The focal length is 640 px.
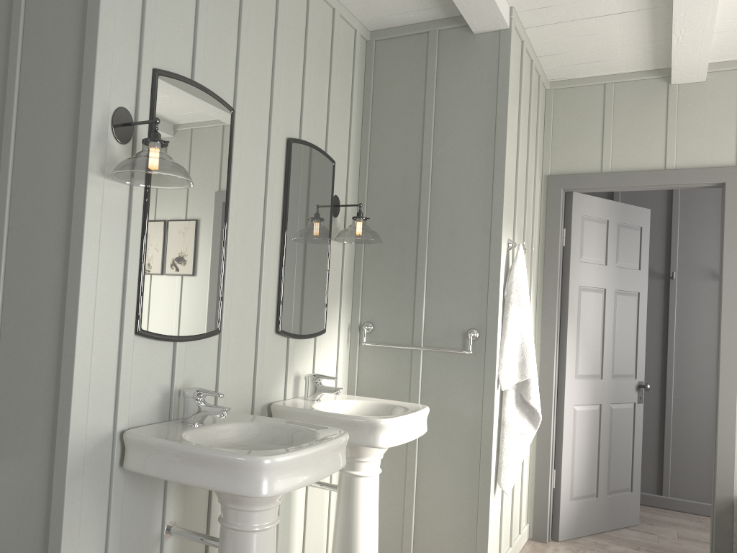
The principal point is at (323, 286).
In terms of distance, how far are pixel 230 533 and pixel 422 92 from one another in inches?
90.8

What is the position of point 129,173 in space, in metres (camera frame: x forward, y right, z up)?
(1.88, -0.58, 0.33)

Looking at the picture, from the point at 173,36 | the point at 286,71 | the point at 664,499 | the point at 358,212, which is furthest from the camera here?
the point at 664,499

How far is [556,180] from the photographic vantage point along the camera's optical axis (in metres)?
3.85

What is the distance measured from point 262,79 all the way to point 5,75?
37.0 inches

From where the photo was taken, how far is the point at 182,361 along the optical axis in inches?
84.6

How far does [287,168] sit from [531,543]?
8.69ft

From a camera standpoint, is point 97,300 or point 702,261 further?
point 702,261

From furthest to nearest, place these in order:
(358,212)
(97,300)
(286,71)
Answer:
(358,212), (286,71), (97,300)

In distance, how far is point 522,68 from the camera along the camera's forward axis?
3.26 metres

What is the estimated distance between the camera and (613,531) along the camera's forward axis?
4.04 meters

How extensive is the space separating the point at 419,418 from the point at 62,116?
68.5 inches

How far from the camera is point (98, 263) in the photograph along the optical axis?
1836mm

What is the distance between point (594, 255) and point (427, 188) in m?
1.45

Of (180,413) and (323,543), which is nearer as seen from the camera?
(180,413)

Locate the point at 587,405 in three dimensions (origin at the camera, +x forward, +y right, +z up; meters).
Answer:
(3.94, 1.63, -0.73)

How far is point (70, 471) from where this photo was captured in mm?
1760

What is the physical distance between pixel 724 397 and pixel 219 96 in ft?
9.87

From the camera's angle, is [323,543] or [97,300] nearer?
[97,300]

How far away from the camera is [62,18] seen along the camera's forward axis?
6.20 ft

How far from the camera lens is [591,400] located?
3944 mm

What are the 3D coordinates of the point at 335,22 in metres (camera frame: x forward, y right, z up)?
(3.03, 0.05, 1.26)

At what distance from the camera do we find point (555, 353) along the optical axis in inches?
151
